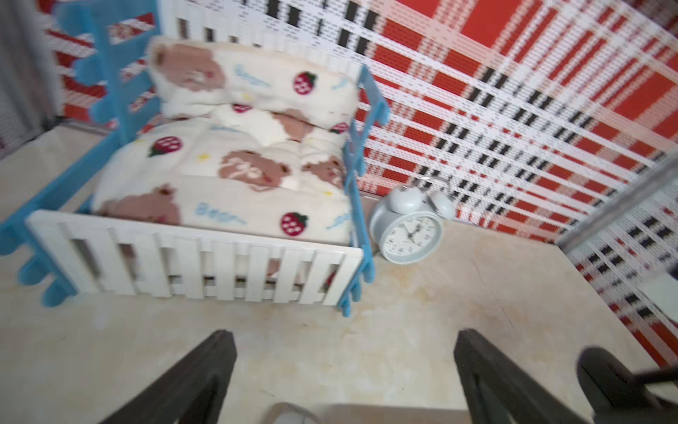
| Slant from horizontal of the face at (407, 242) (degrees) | 86 |
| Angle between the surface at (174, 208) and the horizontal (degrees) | 25 |
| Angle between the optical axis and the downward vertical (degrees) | 50 |
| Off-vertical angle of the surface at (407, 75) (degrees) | 3 |
